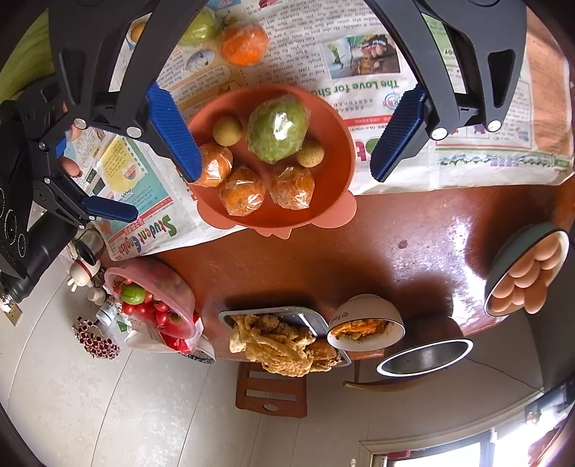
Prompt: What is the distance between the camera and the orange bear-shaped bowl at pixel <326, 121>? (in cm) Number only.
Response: 15.4

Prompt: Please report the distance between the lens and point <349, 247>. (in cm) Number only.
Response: 25.5

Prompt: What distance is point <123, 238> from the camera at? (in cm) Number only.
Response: 32.1

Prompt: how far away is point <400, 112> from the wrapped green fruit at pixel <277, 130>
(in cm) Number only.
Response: 8.7

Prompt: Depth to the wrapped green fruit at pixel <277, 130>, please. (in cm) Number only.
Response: 13.8

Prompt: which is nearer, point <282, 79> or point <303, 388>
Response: point <282, 79>

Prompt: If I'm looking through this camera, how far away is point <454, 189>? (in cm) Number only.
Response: 17.9

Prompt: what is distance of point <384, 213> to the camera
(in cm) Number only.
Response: 21.6

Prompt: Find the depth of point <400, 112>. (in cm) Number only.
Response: 7.3

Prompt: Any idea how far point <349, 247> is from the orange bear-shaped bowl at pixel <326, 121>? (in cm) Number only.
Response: 14.9

